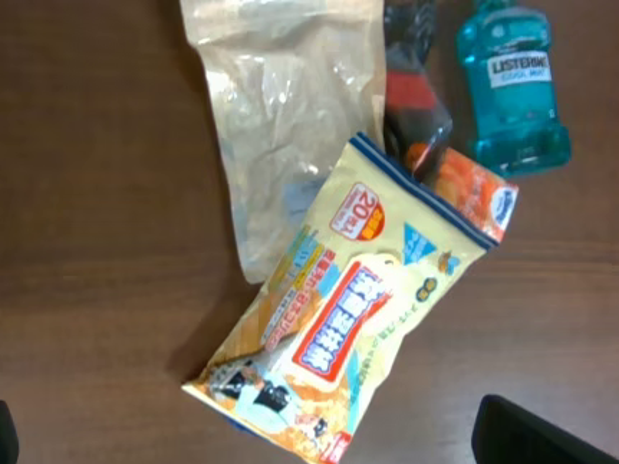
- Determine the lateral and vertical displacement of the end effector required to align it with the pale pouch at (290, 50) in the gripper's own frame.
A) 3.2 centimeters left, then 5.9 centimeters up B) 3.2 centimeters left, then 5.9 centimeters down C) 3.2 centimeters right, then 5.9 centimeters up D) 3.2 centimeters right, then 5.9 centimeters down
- C
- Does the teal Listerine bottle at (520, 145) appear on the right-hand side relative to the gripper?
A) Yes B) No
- A
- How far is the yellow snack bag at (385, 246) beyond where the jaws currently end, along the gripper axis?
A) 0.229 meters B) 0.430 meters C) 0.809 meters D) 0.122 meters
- A
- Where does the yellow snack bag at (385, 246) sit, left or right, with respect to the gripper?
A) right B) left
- A
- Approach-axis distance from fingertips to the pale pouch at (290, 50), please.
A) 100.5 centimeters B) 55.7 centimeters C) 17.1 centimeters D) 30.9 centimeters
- D
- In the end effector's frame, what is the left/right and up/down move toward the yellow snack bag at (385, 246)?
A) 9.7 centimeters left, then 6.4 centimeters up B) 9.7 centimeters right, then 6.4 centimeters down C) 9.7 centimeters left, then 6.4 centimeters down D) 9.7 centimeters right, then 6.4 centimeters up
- B
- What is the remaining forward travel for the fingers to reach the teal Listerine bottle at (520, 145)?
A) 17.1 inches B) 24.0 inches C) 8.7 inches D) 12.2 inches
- D
